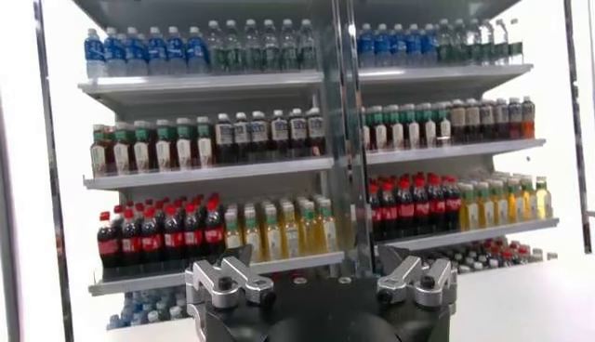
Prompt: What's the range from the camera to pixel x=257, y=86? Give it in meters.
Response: I'd say 1.19 m.

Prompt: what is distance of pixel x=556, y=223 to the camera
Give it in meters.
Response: I'd say 1.32 m.

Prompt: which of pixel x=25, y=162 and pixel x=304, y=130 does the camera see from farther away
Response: Pixel x=25, y=162.

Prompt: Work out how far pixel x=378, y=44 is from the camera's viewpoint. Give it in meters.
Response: The camera is 1.30 m from pixel x=378, y=44.

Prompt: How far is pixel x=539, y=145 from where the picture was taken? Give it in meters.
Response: 1.35 m.

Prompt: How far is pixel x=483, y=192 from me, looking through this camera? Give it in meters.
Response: Estimated at 1.29 m.

